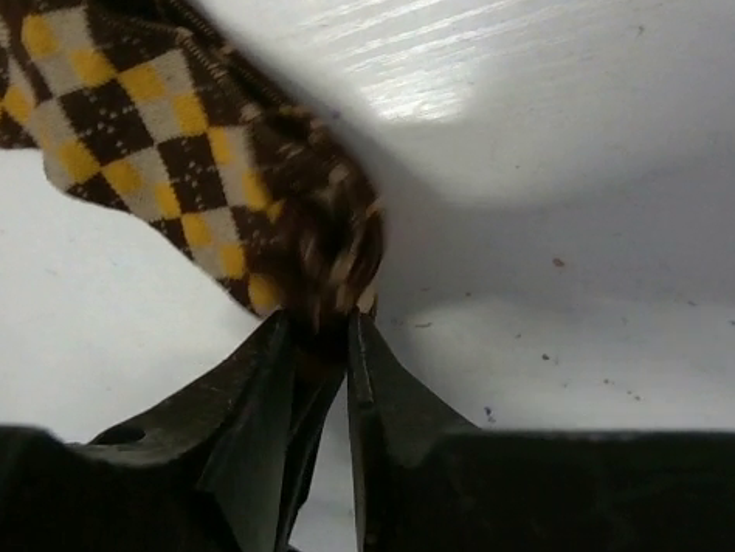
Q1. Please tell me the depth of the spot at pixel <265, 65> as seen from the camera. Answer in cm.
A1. Approximately 15.7 centimeters

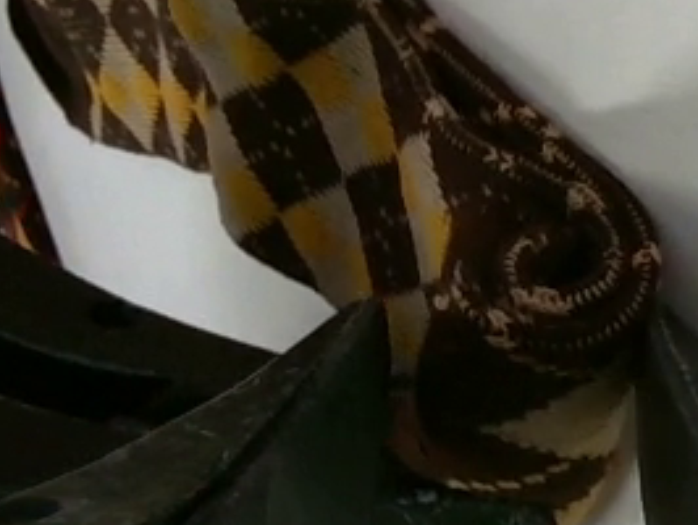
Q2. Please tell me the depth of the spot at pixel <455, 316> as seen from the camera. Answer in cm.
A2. Approximately 13.6 centimeters

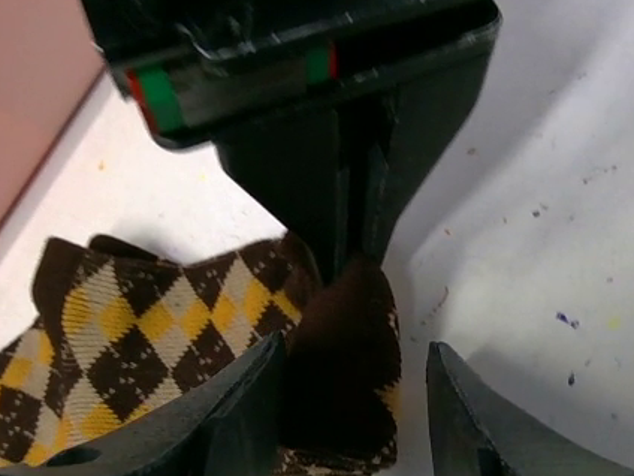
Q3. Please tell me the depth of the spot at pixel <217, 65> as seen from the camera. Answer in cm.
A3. Approximately 8.2 centimeters

